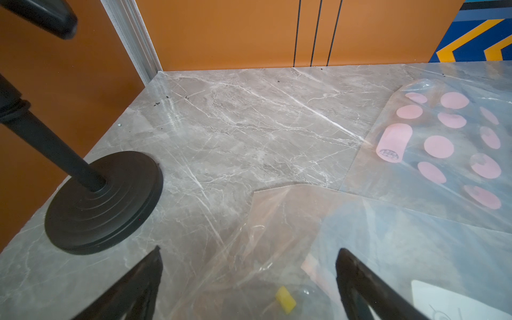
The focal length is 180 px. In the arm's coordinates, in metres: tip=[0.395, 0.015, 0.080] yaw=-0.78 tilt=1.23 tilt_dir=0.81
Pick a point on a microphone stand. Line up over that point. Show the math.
Microphone stand: at (102, 202)
Spot straight below the gripper: (255, 285)
Error right in the picture ≈ -0.156 m
Error up in the picture ≈ 0.065 m
Picture right, in the arm's axes = (cos(yaw), sin(yaw)) = (cos(-0.78), sin(-0.78)) = (0.711, -0.703)
Picture up, in the arm's axes = (-sin(yaw), cos(yaw)) = (0.703, 0.711)
Move = error right × picture right + error up × picture up = -0.156 × (0.711, -0.703) + 0.065 × (0.703, 0.711) = (-0.065, 0.156) m
New position = tip + move = (0.395, 0.015) + (-0.065, 0.156) = (0.330, 0.171) m
Length of the move = √((-0.065)² + 0.156²) = 0.169 m
Lined up to begin with (within 0.02 m)? 0.169 ≥ 0.02, so no
